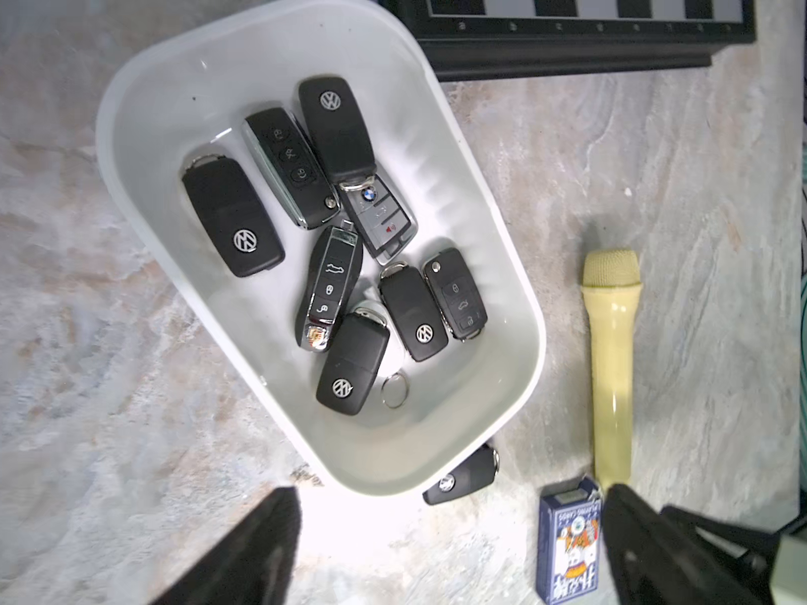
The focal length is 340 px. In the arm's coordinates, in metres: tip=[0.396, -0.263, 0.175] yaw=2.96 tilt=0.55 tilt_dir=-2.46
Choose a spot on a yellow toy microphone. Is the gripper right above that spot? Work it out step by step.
Yellow toy microphone: pixel (611, 366)
Going straight down, the gripper lands at: (370, 377)
Offset right in the picture ≈ 0.210 m
Offset up in the picture ≈ -0.011 m (measured in the arm's xy plane; from this camera angle, the point appears above the landing spot)
Picture right, in the arm's axes = (cos(yaw), sin(yaw)) = (cos(2.96), sin(2.96)) = (-0.984, 0.181)
Picture up, in the arm's axes = (-sin(yaw), cos(yaw)) = (-0.181, -0.984)
Move = offset right * picture right + offset up * picture up = 0.210 * (-0.984, 0.181) + (-0.011) * (-0.181, -0.984) = (-0.205, 0.049) m
Target = tip + move = (0.396, -0.263) + (-0.205, 0.049) = (0.191, -0.214) m
Length of the move = sqrt((-0.205)^2 + 0.049^2) = 0.211 m
Lined up (within 0.02 m)? 0.211 >= 0.02, so no
